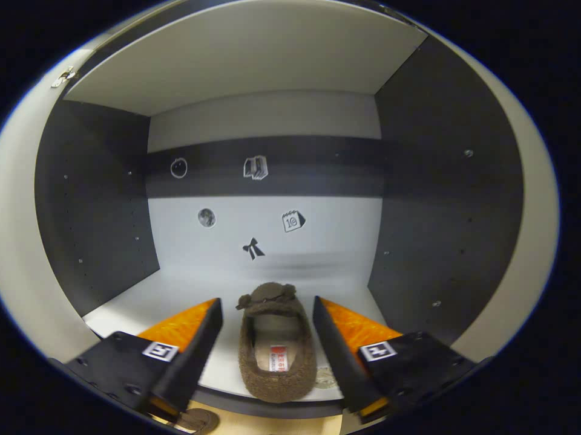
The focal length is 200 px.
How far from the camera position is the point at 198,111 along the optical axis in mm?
326

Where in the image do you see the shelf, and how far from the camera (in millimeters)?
(183, 290), 341 millimeters

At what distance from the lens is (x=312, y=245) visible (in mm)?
376

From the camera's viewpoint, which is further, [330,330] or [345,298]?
[345,298]

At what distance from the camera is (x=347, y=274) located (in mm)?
386

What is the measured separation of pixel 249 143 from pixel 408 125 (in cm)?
28.1

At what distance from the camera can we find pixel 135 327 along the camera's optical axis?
0.613 feet

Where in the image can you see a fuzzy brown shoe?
(277, 354)

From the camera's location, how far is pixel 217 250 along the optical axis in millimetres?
388

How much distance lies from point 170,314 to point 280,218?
292mm

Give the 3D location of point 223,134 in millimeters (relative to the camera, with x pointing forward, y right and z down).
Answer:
(336, -129, -190)

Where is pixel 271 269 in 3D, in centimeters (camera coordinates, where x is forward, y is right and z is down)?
(39.1, -3.8, 12.3)

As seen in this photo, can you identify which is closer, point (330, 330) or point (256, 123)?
point (330, 330)

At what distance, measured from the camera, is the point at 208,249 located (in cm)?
38.9

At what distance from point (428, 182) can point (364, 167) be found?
0.167 meters

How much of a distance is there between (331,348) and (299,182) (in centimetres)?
30.8

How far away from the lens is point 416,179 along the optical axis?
21.2cm

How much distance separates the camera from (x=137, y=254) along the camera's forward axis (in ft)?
1.075

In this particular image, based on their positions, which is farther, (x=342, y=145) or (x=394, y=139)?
(x=342, y=145)
